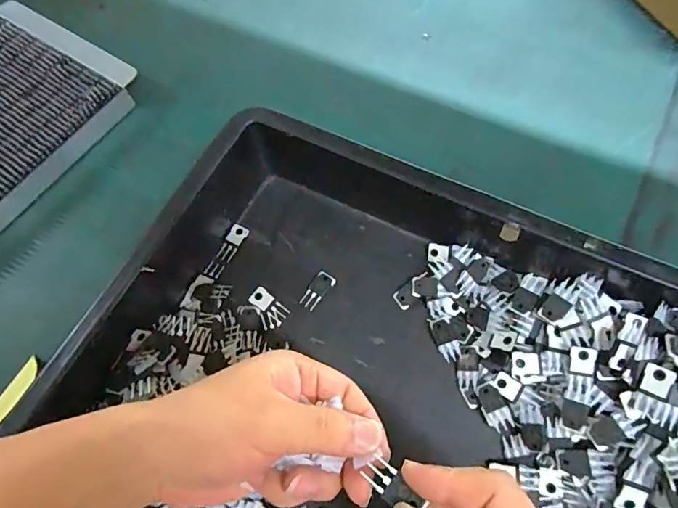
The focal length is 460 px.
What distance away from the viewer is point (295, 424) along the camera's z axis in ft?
0.721

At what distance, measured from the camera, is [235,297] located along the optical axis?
1.224ft

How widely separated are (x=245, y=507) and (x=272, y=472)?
0.083 m

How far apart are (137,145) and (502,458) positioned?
44.1 centimetres

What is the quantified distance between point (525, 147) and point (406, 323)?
0.212m

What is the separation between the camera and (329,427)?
0.224 m

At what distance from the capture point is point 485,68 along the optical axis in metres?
0.492

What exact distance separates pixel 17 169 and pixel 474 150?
16.94 inches

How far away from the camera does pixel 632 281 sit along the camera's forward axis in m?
0.327

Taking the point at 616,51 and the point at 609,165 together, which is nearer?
the point at 609,165

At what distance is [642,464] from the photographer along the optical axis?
0.916 feet

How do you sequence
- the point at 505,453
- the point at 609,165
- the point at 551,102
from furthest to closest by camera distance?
1. the point at 551,102
2. the point at 609,165
3. the point at 505,453

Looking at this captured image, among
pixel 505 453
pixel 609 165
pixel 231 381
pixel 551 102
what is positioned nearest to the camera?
pixel 231 381

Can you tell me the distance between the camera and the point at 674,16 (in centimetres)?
46.7

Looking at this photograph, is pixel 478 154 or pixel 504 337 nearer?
pixel 504 337

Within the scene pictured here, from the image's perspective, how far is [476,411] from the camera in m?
0.334

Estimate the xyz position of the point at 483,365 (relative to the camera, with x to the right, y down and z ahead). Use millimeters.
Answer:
(109, 85, 347)

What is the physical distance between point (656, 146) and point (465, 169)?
18.2 cm

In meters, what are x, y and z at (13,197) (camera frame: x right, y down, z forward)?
(-0.303, -0.053, 0.425)

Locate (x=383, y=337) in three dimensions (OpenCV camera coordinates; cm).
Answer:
(3.6, 6.7, 36.3)

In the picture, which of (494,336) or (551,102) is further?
(551,102)

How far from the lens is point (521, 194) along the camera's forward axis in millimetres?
409

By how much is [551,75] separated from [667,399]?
34.5 cm
